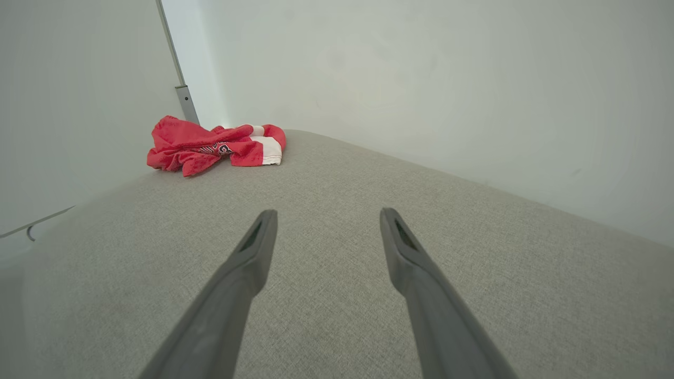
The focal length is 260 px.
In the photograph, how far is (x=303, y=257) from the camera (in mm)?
237

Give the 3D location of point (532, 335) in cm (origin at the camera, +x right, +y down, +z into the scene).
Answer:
(13.0, 8.5, 16.8)

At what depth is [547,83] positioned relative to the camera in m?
0.377

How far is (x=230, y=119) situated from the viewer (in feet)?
3.527

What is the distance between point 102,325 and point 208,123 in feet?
3.466

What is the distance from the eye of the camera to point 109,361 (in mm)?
187

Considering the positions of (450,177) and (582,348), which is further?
(450,177)

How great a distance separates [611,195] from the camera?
37.7cm

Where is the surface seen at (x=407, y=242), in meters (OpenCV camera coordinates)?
(0.025, 0.012, 0.093)

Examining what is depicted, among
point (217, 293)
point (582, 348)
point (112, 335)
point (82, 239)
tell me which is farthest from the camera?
point (82, 239)

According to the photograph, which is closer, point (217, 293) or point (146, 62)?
point (217, 293)

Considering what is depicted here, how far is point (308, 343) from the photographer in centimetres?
17.6

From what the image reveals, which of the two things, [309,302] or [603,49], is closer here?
[309,302]

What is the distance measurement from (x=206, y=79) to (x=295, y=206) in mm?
1009

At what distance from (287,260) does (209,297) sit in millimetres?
170

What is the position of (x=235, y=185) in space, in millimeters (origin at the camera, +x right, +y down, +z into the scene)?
(-142, -33, 355)

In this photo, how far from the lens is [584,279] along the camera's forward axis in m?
0.204

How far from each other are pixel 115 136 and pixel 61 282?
81.6 cm

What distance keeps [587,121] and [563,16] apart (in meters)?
0.150

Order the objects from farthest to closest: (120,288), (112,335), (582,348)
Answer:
(120,288)
(112,335)
(582,348)

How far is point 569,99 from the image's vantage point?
14.43 inches

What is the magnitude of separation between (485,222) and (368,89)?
1.441 ft

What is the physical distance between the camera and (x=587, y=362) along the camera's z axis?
15.2cm
